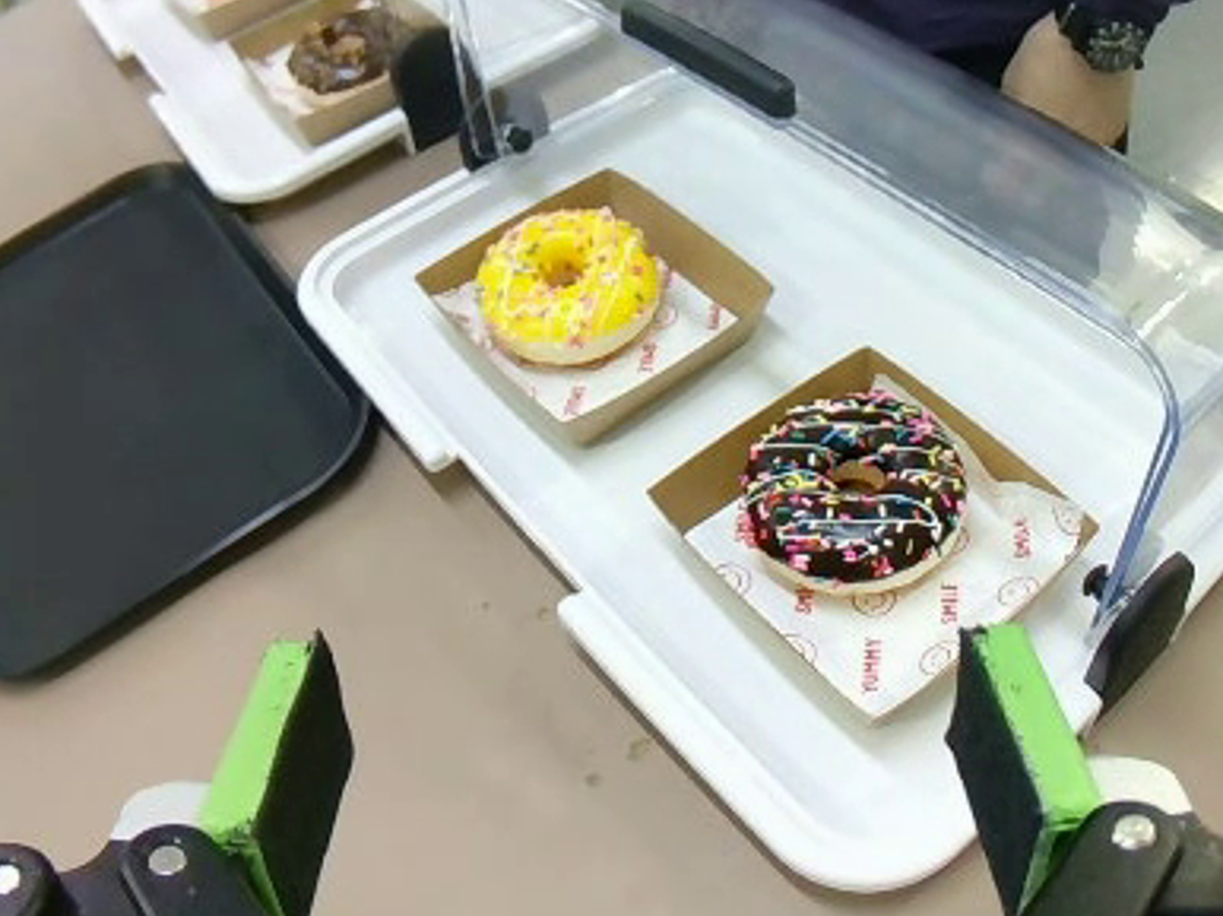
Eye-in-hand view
I need the width of the donut at (857, 480). Tell me briefly. Close to 89 millimetres.
Out of the donut at (857, 480) and the shallow brown cardboard holder at (673, 239), which is closer in? Answer in a sentence. That would be the donut.
